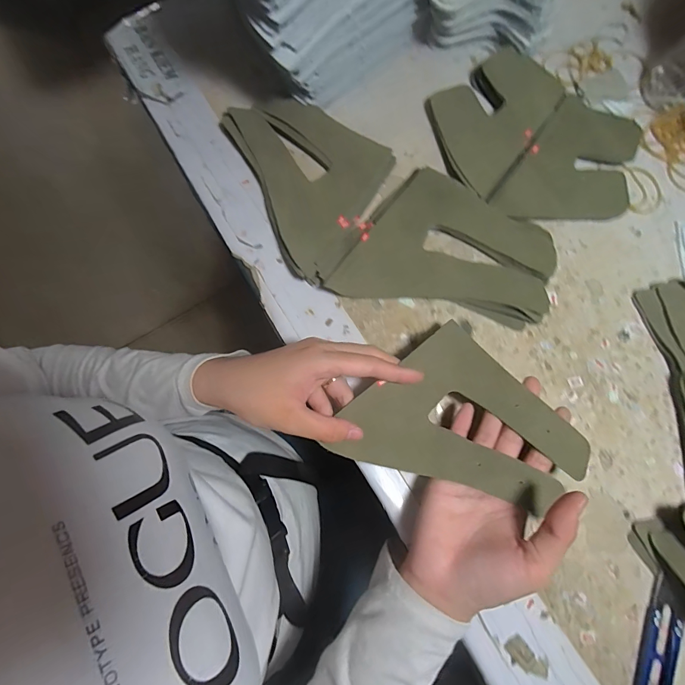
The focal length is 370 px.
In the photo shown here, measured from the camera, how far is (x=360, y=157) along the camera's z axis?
33.9 cm

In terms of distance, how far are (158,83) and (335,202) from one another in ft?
0.795

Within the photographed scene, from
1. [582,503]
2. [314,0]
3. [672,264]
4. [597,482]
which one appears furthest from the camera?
[672,264]

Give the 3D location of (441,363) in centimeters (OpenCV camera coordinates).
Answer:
(7.7, 1.6, 28.5)

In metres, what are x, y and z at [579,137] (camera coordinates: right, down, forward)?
(0.220, -0.189, 0.340)

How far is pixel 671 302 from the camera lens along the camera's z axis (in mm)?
313

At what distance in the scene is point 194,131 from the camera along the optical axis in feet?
1.222

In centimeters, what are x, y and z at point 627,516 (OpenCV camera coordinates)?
(21.9, 13.4, 28.3)

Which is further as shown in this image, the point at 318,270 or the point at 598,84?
the point at 598,84

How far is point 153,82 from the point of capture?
1.266ft

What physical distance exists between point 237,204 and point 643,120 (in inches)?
15.83

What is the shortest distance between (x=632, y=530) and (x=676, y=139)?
353 mm

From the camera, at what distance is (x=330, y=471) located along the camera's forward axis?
18.88 inches

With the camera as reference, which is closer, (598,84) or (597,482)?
(597,482)

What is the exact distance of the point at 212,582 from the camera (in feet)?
0.655

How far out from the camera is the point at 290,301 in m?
0.329

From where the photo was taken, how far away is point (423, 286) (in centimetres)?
32.3

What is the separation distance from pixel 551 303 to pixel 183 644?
34.5 cm

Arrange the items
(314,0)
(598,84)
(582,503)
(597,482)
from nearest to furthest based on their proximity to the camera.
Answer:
(582,503), (314,0), (597,482), (598,84)

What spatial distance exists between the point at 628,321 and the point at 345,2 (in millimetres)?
343

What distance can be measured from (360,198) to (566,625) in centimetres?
37.3

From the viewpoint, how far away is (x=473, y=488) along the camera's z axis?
262 mm

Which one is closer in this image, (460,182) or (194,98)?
(460,182)
